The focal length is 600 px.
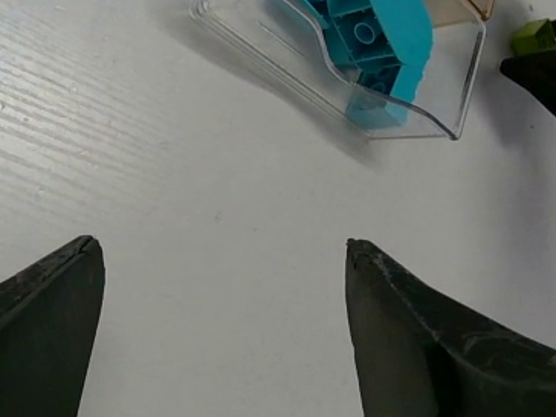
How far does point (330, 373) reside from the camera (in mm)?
383

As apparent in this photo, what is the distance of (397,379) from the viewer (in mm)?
101

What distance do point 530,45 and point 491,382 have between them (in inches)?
19.65

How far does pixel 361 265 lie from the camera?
13.0 cm

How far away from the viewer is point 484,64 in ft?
1.608

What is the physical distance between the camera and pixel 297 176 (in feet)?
1.183

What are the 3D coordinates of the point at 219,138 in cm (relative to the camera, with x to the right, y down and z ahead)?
(-3.2, -3.8, 32.4)

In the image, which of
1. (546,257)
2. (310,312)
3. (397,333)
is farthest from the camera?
(546,257)

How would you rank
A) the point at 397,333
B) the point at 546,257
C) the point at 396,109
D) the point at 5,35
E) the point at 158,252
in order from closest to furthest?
the point at 397,333 < the point at 5,35 < the point at 158,252 < the point at 396,109 < the point at 546,257

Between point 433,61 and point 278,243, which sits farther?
point 433,61

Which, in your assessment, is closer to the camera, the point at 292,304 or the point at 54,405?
the point at 54,405

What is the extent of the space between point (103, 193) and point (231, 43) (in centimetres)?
11.2

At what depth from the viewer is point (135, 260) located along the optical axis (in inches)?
11.55

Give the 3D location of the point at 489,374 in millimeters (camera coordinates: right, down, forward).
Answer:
(23, 18, 67)

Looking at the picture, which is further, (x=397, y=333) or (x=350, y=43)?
(x=350, y=43)

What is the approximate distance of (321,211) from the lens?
0.375 meters

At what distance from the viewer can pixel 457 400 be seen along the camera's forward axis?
73 mm

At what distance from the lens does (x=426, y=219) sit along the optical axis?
44.3 cm

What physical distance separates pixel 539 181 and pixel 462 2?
25.1 cm

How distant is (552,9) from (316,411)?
428 mm

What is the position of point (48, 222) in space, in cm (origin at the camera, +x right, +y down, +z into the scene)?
(-10.3, 0.6, 26.4)

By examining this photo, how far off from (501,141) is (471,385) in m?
0.474

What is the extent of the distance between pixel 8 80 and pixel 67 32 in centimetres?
3.6
